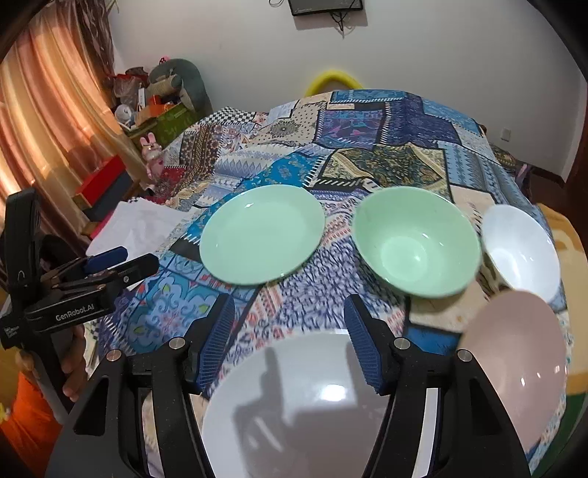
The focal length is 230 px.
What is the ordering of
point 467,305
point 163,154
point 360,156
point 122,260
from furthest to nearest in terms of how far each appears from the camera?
1. point 163,154
2. point 360,156
3. point 122,260
4. point 467,305

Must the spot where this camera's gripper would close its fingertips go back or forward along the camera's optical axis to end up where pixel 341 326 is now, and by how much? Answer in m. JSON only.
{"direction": "forward", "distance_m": 0.060}

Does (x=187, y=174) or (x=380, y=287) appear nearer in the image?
(x=380, y=287)

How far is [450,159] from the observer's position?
343mm

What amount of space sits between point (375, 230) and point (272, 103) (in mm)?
1416

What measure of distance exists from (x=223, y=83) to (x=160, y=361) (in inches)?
66.06

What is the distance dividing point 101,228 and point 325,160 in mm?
797

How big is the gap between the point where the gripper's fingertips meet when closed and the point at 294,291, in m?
0.106

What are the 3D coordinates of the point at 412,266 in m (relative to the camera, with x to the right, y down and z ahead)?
(0.137, 0.023, 0.221)

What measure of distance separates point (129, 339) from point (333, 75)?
144.4 centimetres

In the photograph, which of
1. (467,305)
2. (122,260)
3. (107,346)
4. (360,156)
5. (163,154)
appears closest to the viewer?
(467,305)

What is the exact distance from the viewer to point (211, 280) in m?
0.282

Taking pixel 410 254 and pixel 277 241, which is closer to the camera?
pixel 410 254

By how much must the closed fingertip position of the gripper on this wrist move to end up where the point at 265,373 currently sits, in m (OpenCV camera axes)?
(-0.019, 0.068, 0.034)

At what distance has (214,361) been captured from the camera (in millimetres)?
82

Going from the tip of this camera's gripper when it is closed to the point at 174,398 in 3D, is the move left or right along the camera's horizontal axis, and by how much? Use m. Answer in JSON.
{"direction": "left", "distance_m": 0.034}

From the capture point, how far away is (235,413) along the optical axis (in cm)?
14.5

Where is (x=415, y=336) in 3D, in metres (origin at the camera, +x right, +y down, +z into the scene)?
(0.113, 0.081, 0.166)

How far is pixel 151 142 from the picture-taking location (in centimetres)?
77.0

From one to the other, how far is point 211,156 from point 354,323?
0.842 meters

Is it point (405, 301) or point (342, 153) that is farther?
point (342, 153)

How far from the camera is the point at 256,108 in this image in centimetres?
135.1

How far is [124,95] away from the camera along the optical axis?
43.56 inches

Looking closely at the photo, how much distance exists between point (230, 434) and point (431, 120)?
0.686 meters

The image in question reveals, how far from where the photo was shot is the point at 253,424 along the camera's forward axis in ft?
0.470

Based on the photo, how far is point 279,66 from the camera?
1.073m

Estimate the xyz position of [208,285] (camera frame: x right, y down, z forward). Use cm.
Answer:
(-10.2, 5.2, 27.7)
